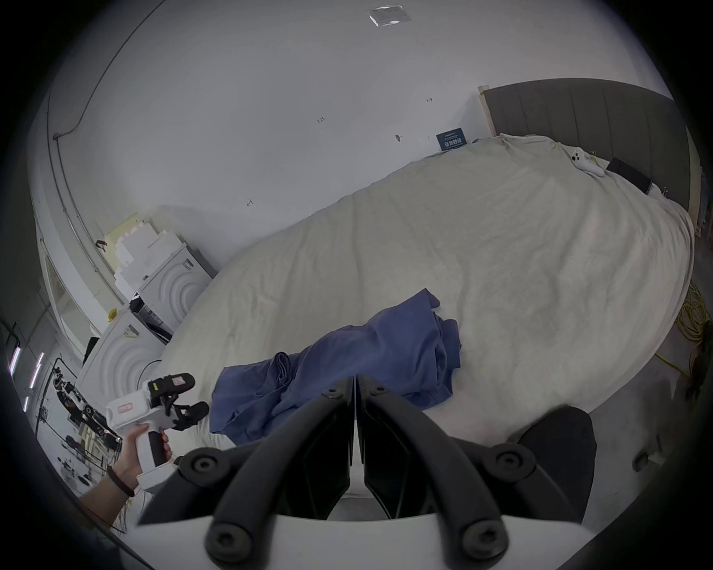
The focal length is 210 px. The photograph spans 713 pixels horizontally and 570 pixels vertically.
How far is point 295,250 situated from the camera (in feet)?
2.48

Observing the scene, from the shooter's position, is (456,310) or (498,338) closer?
(498,338)

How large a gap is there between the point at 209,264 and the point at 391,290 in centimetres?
166.1

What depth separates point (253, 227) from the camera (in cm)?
128.7

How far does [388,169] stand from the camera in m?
1.10

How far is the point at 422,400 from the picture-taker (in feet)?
0.65

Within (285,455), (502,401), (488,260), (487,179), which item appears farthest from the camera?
(487,179)

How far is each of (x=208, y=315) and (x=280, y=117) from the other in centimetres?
109.1

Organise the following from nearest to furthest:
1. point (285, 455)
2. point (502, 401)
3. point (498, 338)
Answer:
point (285, 455) < point (502, 401) < point (498, 338)

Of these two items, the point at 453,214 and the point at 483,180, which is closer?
the point at 453,214

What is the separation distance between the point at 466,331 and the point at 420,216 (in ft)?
1.18

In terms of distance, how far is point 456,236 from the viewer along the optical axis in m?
0.39

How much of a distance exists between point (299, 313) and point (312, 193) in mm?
966

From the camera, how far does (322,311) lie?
416mm

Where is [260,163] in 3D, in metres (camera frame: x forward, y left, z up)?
(1.040, 0.576, 0.730)

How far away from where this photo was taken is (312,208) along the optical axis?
1233mm

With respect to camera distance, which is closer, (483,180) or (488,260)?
(488,260)

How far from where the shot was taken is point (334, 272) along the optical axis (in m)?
0.50

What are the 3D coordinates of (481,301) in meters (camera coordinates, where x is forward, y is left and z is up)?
(0.266, -0.177, -0.023)

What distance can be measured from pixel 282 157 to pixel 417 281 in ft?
3.72

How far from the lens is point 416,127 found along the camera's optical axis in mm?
950

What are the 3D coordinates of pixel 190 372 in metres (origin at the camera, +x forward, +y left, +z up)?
(0.483, 0.514, -0.270)

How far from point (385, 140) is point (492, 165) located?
67.5 cm
